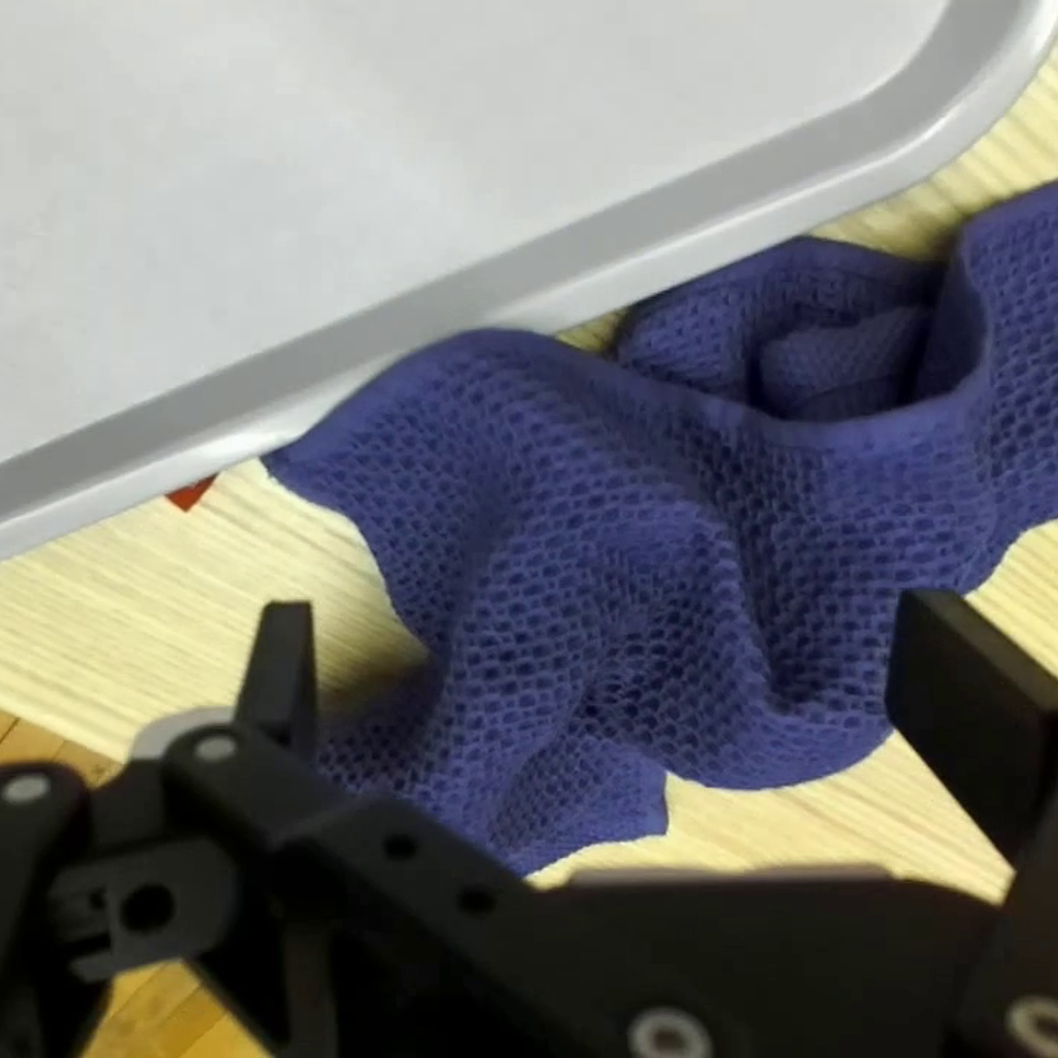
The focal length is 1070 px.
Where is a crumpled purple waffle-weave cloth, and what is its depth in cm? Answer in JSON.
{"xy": [628, 545], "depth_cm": 25.6}
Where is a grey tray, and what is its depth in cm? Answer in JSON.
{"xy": [393, 331], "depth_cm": 26.8}
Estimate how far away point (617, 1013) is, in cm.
7.0
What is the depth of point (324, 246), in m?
0.27
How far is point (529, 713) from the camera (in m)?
0.26
